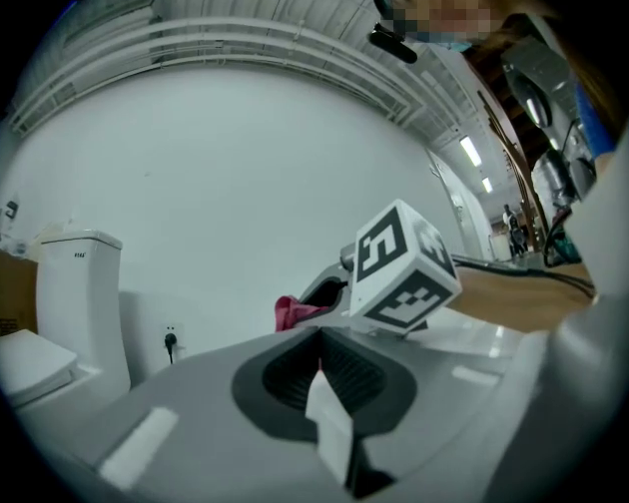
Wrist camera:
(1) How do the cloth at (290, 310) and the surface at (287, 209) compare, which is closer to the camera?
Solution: cloth at (290, 310)
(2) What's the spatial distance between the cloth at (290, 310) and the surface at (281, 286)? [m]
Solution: 0.345
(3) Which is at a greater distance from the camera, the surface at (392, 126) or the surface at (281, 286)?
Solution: surface at (392, 126)
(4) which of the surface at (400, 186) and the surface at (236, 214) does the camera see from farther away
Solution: surface at (400, 186)
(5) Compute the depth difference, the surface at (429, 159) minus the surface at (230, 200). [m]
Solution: 1.219
